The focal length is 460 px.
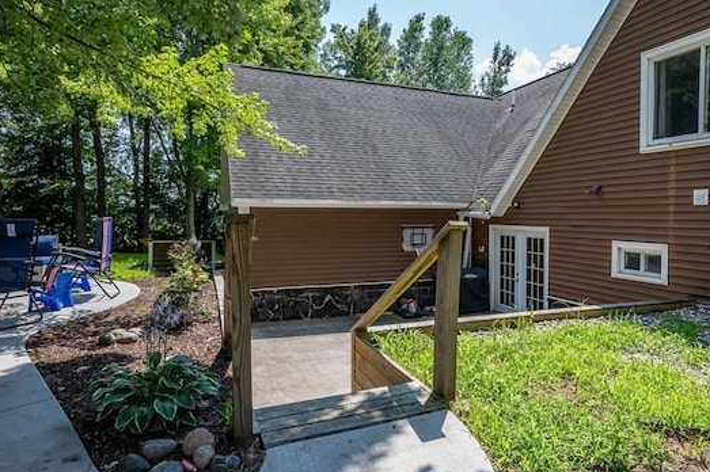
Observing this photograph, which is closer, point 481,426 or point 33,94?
point 481,426

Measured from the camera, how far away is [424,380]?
3.39 meters

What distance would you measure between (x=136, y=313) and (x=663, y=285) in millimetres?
7484

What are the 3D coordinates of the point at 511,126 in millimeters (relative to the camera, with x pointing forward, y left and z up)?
(11546, -4048, 2828)

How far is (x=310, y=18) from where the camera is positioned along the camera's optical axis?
21.5m

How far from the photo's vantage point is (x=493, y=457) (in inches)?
95.1

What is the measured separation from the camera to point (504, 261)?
9.48 m

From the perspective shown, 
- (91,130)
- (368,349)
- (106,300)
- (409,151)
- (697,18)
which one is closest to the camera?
(368,349)

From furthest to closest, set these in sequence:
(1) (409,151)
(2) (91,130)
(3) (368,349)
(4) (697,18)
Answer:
(2) (91,130) > (1) (409,151) > (4) (697,18) > (3) (368,349)

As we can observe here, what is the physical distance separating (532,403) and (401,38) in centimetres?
3583

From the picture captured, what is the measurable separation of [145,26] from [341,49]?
20.1 m

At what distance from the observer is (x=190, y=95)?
20.1 feet

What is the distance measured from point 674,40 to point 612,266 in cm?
331

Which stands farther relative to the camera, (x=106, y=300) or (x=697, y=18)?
(x=106, y=300)

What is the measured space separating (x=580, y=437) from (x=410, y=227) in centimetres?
797

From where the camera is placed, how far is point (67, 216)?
21.0 metres

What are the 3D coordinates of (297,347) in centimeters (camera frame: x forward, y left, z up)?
(762, 91, -182)

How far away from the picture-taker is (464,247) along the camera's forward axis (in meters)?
10.3

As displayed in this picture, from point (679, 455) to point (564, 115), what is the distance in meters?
6.46

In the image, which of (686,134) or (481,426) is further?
(686,134)

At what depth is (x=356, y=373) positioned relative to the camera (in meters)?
4.67

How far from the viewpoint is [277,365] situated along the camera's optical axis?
22.1ft

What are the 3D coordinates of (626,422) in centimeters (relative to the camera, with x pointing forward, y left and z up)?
(255, -155, -106)
